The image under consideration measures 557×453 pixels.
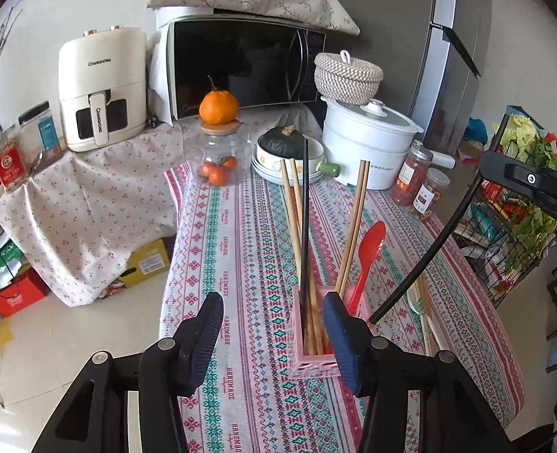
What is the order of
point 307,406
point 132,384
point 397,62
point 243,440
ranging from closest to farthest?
point 132,384
point 243,440
point 307,406
point 397,62

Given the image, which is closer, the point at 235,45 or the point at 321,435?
the point at 321,435

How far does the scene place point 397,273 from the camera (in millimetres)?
378

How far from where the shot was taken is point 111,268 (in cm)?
50.0

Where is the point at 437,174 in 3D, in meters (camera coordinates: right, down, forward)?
(0.355, -0.118, 0.435)

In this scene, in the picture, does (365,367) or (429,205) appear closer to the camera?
(365,367)

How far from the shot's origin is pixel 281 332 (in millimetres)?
288

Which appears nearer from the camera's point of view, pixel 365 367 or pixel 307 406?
pixel 365 367

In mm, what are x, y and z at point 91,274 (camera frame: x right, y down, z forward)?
(-483, 118, 466)

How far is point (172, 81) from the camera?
415 millimetres

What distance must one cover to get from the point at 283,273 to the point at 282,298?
0.147 ft

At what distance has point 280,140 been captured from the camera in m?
0.476

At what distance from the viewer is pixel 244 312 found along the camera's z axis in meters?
0.304

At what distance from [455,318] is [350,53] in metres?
0.879

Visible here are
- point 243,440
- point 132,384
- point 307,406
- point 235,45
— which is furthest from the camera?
point 235,45

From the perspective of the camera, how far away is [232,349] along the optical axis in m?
0.263

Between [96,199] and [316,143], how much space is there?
573 mm

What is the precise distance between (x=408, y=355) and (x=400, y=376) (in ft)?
0.042

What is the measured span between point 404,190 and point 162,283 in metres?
0.726

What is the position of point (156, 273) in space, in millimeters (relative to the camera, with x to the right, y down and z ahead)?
(-381, 142, 663)

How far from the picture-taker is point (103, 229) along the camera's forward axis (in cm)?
52.2

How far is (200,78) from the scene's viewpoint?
45.1cm

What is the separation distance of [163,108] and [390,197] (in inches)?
24.06
